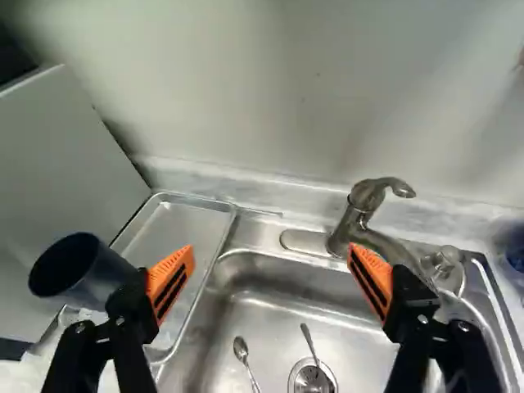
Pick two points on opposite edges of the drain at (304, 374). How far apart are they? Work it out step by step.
True size ≈ 10.5 cm
Endpoints: (289, 374), (333, 374)
Apparent size = 333 − 289 = 44 px
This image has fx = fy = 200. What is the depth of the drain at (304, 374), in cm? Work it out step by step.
Distance = focal length × true size / apparent size = 200 × 10.5 / 44 = 47.7 cm
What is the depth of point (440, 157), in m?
0.339
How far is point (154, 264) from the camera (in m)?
0.414
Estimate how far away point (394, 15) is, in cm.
22.1
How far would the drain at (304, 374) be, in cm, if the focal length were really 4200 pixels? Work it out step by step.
Distance = focal length × true size / apparent size = 4200 × 10.5 / 44 = 1002.3 cm
